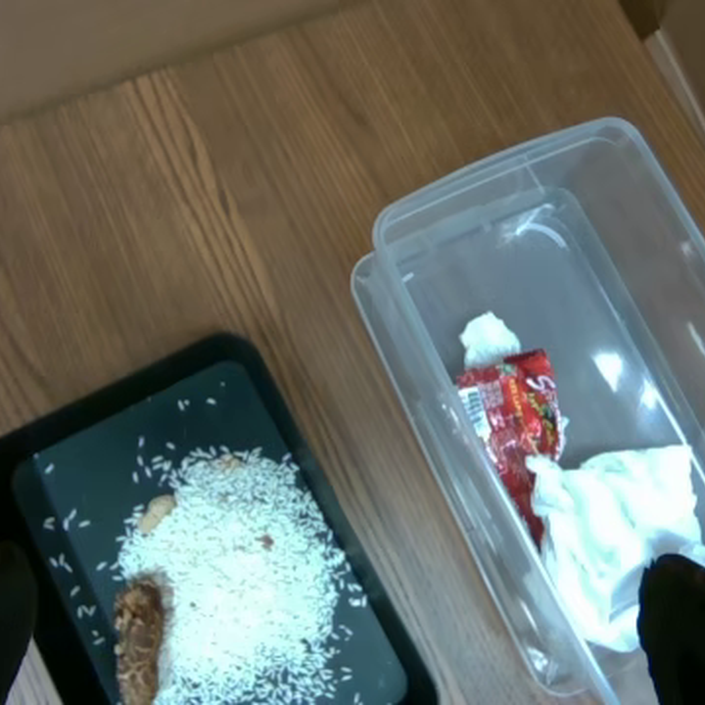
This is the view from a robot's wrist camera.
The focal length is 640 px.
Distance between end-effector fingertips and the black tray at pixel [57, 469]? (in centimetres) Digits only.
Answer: 36
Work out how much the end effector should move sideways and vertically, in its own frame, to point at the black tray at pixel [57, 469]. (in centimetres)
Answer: 18 left; 17 down
